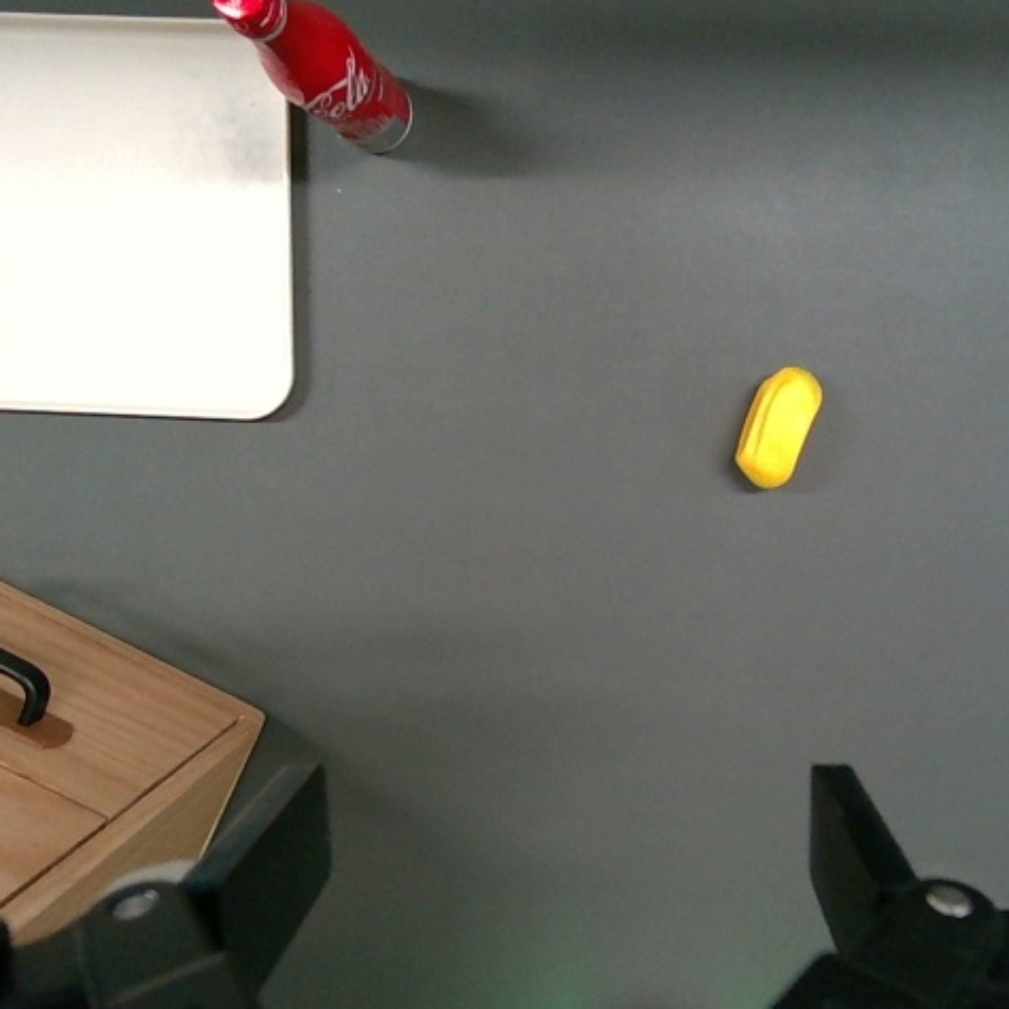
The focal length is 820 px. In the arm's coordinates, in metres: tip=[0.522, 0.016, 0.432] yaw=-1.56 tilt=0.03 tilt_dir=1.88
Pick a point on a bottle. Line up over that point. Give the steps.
Bottle: pixel (315, 58)
Spot straight below the gripper: (615, 493)
Error right in the picture ≈ -0.150 m
Error up in the picture ≈ 0.249 m
Picture right, in the arm's axes = (cos(yaw), sin(yaw)) = (cos(-1.56), sin(-1.56)) = (0.011, -1.000)
Picture up, in the arm's axes = (-sin(yaw), cos(yaw)) = (1.000, 0.011)
Move = error right × picture right + error up × picture up = -0.150 × (0.011, -1.000) + 0.249 × (1.000, 0.011) = (0.247, 0.153) m
Goal = tip + move = (0.522, 0.016) + (0.247, 0.153) = (0.769, 0.169) m
Length of the move = √(0.247² + 0.153²) = 0.291 m
Lined up before the move (within 0.02 m)? 0.291 ≥ 0.02, so no
